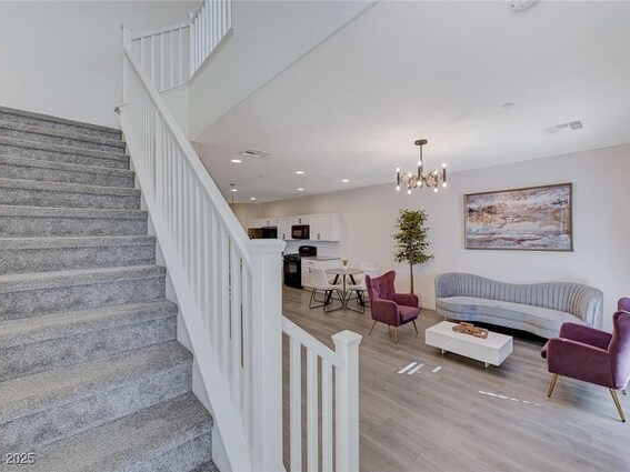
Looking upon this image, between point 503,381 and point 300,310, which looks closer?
point 503,381

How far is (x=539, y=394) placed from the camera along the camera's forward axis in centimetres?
268

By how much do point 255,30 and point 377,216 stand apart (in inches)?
190

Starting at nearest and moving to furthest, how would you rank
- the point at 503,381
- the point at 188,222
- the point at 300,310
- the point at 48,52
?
the point at 188,222
the point at 503,381
the point at 48,52
the point at 300,310

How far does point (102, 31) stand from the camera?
4256 mm

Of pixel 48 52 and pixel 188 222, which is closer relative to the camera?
pixel 188 222

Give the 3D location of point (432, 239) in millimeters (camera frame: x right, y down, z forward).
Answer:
(2289, 66, 5678)

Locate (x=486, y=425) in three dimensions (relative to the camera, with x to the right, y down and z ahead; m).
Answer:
(1.34, 1.49, 2.28)

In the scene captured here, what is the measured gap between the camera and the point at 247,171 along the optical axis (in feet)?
17.3

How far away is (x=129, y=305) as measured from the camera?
170cm

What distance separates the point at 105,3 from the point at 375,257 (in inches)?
245

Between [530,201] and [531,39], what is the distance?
11.4 feet

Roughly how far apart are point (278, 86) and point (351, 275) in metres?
4.80

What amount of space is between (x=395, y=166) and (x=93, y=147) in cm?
382

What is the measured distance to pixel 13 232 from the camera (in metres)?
1.79

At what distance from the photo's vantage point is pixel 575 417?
234cm

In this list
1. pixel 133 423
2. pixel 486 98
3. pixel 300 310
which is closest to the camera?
pixel 133 423

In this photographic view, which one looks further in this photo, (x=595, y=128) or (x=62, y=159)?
(x=595, y=128)

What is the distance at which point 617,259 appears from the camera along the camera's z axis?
3.67m

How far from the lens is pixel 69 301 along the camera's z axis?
1.59 meters

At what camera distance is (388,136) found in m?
3.28

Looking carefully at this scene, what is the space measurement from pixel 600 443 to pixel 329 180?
509 centimetres

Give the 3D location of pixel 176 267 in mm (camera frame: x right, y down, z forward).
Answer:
(-790, 179, 1754)
